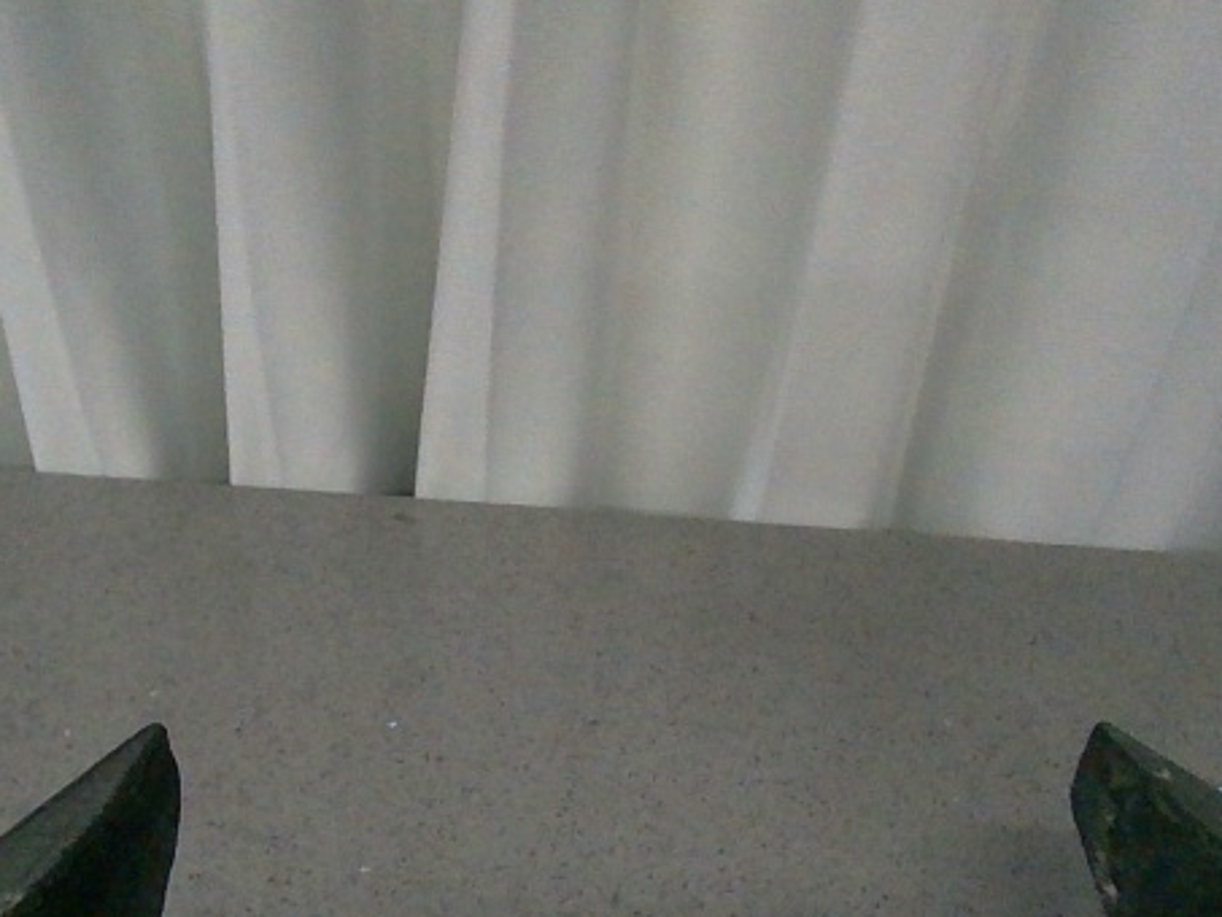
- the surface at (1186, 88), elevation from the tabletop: 262 millimetres
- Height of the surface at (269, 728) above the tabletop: 0 millimetres
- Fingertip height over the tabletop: 262 millimetres
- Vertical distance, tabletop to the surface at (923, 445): 52 millimetres
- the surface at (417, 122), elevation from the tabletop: 225 millimetres
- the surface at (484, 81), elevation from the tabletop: 254 millimetres
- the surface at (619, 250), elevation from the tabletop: 165 millimetres
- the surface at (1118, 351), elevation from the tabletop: 127 millimetres
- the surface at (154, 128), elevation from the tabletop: 218 millimetres
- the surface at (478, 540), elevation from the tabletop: 0 millimetres
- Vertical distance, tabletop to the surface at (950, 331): 127 millimetres
